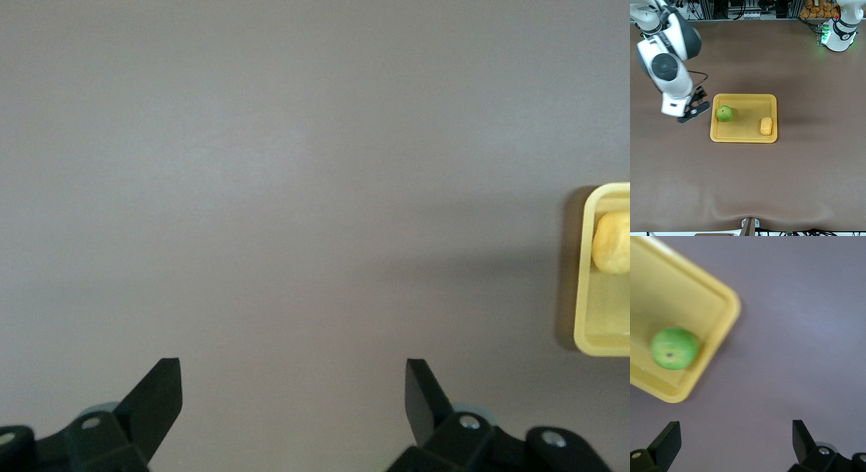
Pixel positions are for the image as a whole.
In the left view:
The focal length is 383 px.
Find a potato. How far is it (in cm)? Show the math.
Location: (612, 243)
Opposite edges: (610, 211), (610, 274)
Apparent span = 274 - 211 = 63 px
Physical span: about 9.0 cm
Distance from the camera = focal length * physical span / apparent span = 383 * 9.0 / 63 = 54.7 cm
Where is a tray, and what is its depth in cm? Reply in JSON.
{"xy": [591, 339], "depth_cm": 58.7}
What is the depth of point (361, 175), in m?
0.588
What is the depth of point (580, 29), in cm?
53.1
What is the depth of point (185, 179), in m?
0.615
